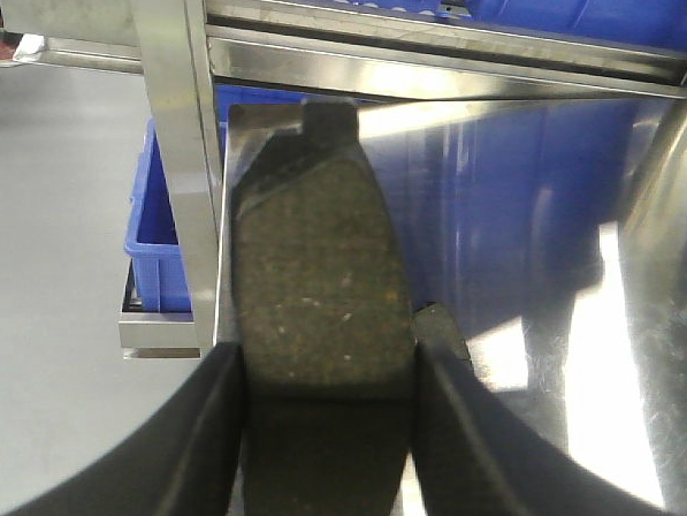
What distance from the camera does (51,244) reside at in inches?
59.33

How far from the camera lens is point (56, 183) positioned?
1.684m

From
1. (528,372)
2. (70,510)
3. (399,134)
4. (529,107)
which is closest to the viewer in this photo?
(70,510)

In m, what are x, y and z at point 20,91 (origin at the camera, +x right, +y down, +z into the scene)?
(-1.164, -0.600, 2.019)

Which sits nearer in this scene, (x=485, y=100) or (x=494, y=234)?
(x=494, y=234)

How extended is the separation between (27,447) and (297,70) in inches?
38.08

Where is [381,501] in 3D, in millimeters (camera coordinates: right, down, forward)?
(8, 52, 124)

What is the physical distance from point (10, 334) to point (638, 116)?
131.6 centimetres

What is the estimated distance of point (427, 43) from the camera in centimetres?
62.9

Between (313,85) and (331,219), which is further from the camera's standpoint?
(313,85)

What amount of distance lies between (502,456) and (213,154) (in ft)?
1.983

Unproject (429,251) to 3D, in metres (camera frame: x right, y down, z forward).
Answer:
(0.070, -0.005, 0.462)

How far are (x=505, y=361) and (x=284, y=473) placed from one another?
30.4cm

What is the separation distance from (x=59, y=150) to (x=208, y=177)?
138.8 centimetres

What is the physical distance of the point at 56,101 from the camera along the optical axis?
78.29 inches

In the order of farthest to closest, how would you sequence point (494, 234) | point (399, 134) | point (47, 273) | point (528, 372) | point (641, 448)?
point (47, 273)
point (399, 134)
point (494, 234)
point (528, 372)
point (641, 448)

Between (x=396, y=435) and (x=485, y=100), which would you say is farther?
(x=485, y=100)

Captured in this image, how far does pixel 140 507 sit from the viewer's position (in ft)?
0.210

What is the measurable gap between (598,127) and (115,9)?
1.678 feet

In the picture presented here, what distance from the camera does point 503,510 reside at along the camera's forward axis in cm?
6.7

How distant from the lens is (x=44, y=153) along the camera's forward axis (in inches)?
70.07

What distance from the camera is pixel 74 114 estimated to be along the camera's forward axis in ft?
6.381

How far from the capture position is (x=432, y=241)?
47.2cm
